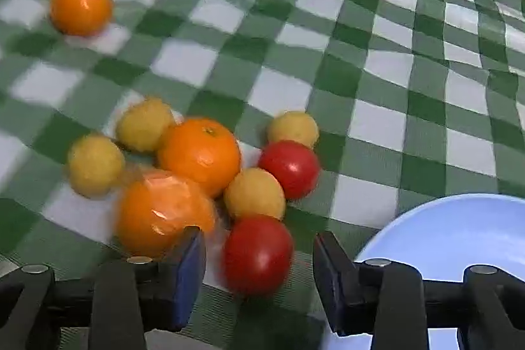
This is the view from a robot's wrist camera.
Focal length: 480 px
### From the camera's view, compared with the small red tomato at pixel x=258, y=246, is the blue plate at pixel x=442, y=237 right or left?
right

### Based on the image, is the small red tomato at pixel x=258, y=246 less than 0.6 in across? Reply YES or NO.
NO

